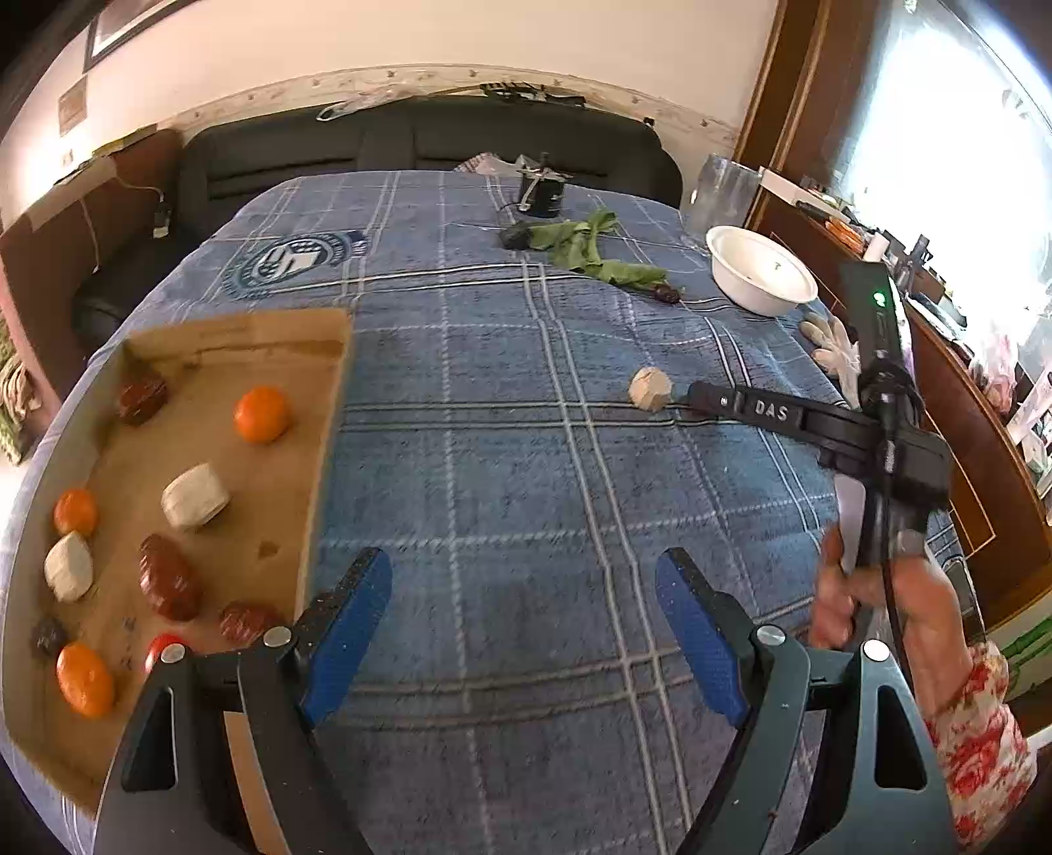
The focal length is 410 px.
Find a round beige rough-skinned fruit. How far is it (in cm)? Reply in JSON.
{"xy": [651, 387], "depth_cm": 25.5}
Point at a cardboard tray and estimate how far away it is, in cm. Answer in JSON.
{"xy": [254, 553], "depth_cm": 15.6}
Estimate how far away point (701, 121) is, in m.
1.083
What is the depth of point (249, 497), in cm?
17.3
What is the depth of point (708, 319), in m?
0.321
